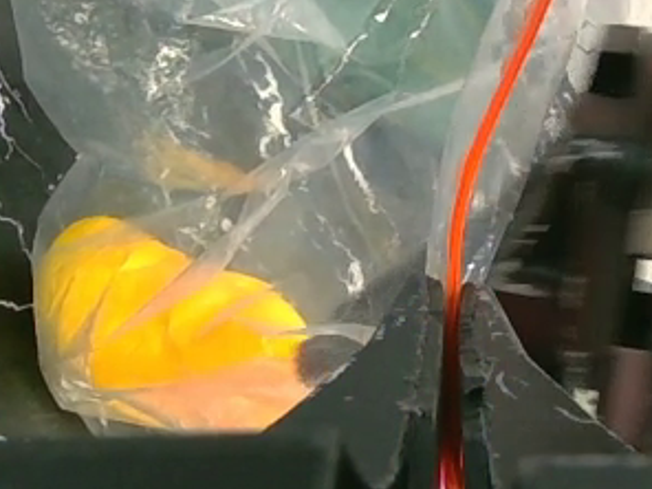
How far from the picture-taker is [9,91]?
0.343 m

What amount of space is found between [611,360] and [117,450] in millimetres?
147

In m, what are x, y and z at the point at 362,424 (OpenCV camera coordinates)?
(0.004, 0.017, 0.082)

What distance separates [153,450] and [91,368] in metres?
0.279

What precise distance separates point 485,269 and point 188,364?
0.152m

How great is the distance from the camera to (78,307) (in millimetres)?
304

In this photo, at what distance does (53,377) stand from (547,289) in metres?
0.202

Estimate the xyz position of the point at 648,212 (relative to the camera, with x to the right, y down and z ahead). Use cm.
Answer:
(5.8, -0.6, 14.8)

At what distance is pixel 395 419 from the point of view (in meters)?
0.082

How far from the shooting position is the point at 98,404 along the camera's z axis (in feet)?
1.036

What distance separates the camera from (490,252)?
170 mm

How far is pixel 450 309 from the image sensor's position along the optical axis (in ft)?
0.422

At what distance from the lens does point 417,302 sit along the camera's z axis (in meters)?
0.127

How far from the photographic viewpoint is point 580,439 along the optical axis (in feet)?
0.253

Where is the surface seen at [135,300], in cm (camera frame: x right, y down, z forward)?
(-6.2, 1.8, 30.1)

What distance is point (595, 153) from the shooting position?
157 mm
